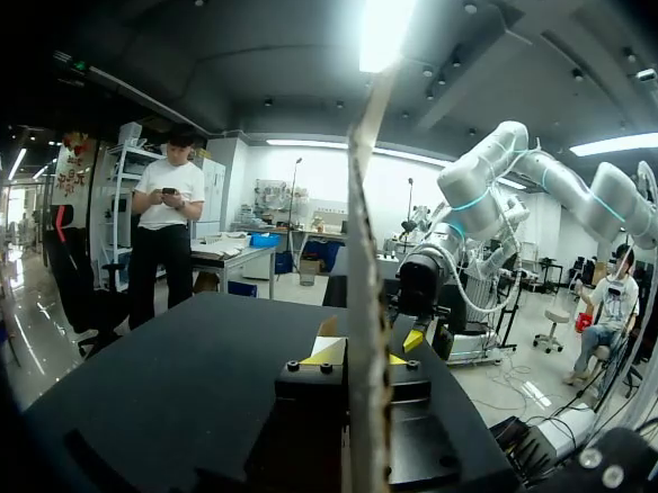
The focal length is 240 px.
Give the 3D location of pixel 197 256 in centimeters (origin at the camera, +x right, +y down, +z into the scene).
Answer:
(-79.1, 4.8, 126.9)

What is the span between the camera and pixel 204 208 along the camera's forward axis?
3567 millimetres

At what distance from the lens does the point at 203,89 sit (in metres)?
2.834

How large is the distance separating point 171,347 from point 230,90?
474.1 centimetres

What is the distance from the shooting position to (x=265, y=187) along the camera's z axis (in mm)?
4811

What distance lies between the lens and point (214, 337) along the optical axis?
454 mm

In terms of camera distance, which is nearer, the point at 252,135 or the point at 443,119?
the point at 443,119

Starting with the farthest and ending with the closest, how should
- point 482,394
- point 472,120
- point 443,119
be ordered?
1. point 443,119
2. point 472,120
3. point 482,394

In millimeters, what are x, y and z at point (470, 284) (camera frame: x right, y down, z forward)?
(1174, 308, 1709)

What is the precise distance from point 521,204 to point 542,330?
220.2cm

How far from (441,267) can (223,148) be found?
4.834m

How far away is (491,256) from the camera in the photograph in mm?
1503

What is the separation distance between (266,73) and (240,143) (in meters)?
1.639

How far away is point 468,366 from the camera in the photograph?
57.10 inches

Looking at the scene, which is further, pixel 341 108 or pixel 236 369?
pixel 341 108

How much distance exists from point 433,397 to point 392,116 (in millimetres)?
4910

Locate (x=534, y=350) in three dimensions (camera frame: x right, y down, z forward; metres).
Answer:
(2.022, 1.027, 1.515)

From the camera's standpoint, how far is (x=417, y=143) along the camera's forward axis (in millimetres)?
4176

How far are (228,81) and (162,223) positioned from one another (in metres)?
3.510

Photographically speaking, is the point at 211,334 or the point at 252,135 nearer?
the point at 211,334

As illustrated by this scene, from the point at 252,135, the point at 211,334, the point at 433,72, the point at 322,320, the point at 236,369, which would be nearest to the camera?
the point at 236,369

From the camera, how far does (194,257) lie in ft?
4.156

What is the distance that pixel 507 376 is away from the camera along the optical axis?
4.023ft
